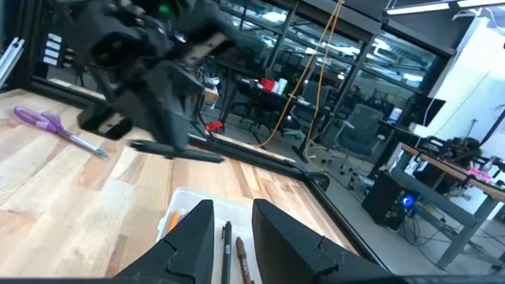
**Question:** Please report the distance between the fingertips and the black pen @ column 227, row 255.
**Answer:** 306 millimeters

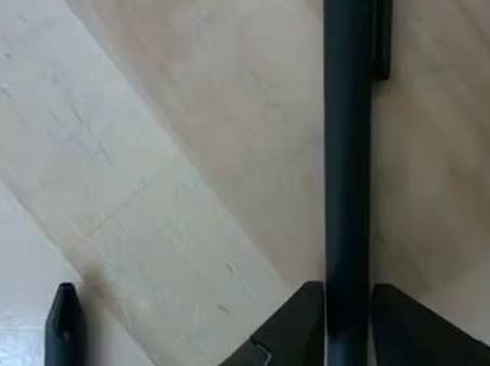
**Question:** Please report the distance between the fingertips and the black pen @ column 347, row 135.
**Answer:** 40 millimeters

